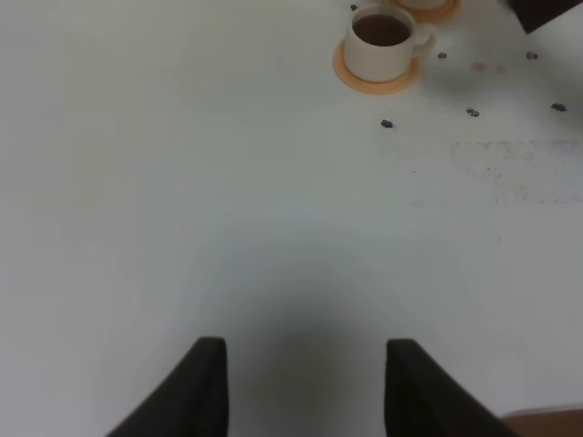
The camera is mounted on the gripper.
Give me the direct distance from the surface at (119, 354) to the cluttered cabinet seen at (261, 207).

no cluttered cabinet in this image

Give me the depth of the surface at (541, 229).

approximately 39.9 cm

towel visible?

no

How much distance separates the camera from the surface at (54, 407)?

approximately 32.3 cm

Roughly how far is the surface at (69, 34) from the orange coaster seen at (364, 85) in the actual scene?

approximately 26.6 cm

